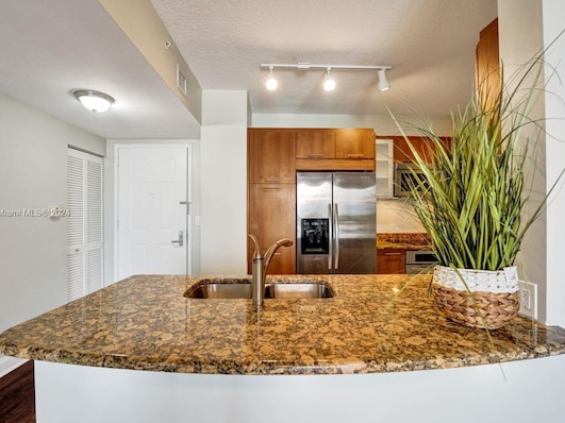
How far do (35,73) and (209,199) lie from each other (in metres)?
1.60

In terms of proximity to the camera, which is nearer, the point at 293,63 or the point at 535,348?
the point at 535,348

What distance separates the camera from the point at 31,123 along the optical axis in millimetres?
2414

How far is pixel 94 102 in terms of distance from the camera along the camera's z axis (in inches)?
82.6

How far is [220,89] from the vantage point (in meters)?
2.96

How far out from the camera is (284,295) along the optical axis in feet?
4.72

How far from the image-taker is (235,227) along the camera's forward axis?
2.93 m

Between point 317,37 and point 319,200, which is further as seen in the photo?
point 319,200

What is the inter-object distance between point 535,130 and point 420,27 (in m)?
1.51

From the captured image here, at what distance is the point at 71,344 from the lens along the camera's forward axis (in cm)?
73

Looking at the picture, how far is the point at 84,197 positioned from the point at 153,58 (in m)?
2.15

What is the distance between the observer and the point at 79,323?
87 centimetres

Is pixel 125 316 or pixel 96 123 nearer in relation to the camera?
pixel 125 316

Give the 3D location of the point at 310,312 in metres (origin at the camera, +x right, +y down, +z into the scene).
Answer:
(0.10, 0.36, 0.97)

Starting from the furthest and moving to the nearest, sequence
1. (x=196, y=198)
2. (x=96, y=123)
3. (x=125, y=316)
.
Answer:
(x=196, y=198) > (x=96, y=123) > (x=125, y=316)

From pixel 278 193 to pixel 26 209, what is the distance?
2.27 m

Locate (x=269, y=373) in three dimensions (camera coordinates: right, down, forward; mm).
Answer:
(-30, 379, 647)

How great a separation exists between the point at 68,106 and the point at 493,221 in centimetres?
308

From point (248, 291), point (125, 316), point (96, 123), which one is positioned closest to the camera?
point (125, 316)

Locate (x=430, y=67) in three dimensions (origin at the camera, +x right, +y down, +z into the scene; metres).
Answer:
(1.34, -1.31, 2.56)

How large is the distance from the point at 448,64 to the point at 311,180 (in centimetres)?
161

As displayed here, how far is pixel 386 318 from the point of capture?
36.2 inches

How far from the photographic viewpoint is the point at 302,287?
4.70 feet
